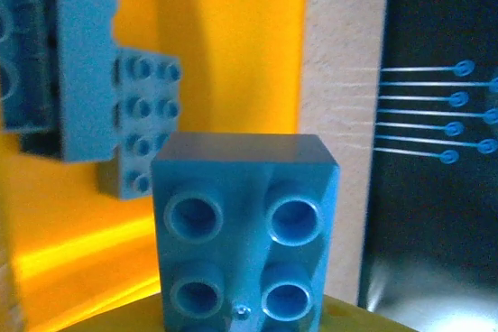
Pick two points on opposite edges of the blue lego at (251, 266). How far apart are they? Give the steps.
Actual size ≈ 3.2 cm
Edges: (160, 266), (326, 266)
Apparent size = 326 - 160 = 166 px
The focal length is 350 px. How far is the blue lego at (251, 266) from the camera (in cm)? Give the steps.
Distance from the camera = focal length · actual size / apparent size = 350 · 3.2 / 166 = 6.7 cm
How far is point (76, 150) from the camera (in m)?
0.117
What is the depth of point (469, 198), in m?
0.453
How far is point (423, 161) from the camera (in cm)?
47.8
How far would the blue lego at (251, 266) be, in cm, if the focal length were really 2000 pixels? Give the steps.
Distance from the camera = focal length · actual size / apparent size = 2000 · 3.2 / 166 = 38.6 cm
